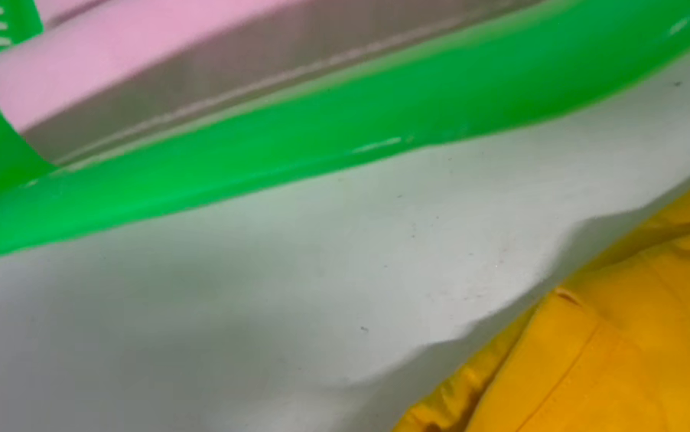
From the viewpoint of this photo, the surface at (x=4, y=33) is 289 millimeters away.
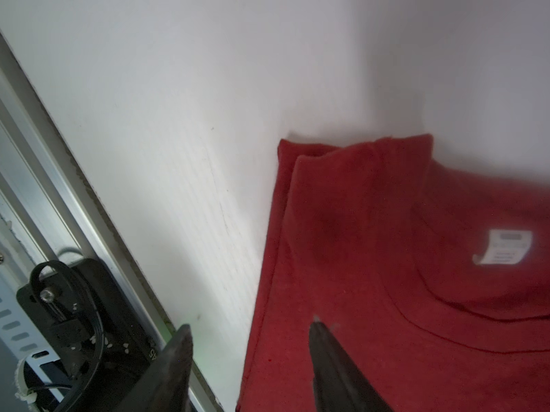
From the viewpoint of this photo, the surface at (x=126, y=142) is 134 millimeters away.
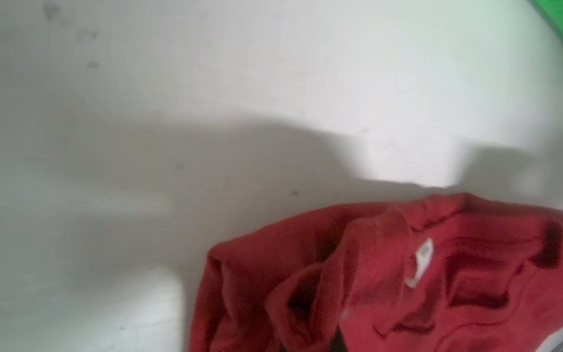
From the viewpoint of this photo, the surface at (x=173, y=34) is 90 millimeters away.
